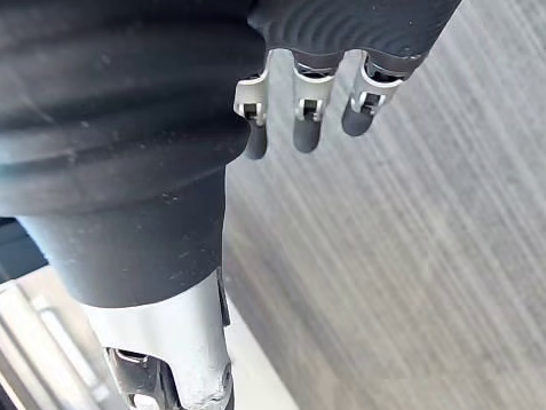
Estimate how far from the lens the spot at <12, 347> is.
52 cm
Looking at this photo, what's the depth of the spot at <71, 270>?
6 cm
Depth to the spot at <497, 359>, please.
62 cm
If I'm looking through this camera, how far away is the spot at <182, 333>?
7 cm
